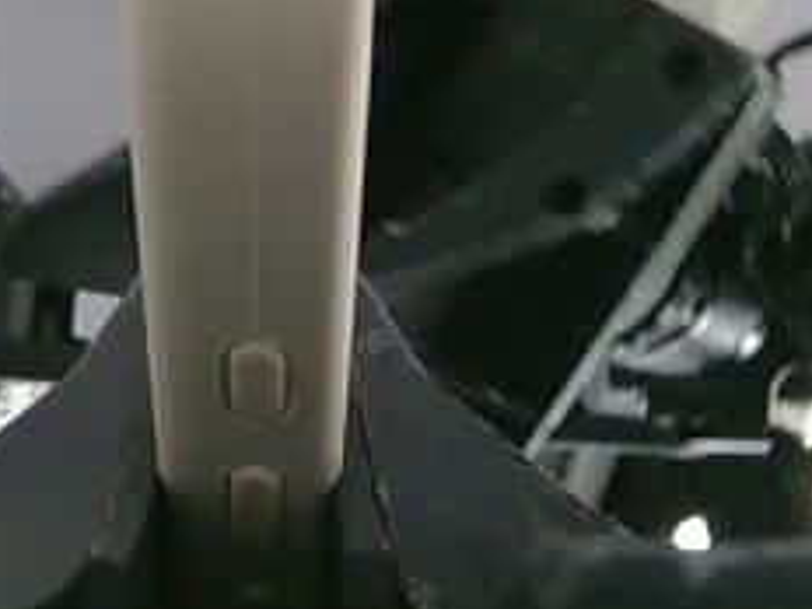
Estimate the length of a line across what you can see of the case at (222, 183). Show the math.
Physical size ≈ 1.2 cm
Edges: (134, 183), (362, 183)
Apparent size = 362 - 134 = 228 px
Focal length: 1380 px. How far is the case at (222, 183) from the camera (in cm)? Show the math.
Depth = focal length * physical size / apparent size = 1380 * 1.2 / 228 = 7.3 cm
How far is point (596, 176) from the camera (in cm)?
24.1
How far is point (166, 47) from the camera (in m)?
0.070
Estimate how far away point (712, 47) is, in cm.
24.7
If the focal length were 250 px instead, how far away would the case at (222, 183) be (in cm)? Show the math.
Depth = focal length * physical size / apparent size = 250 * 1.2 / 228 = 1.3 cm
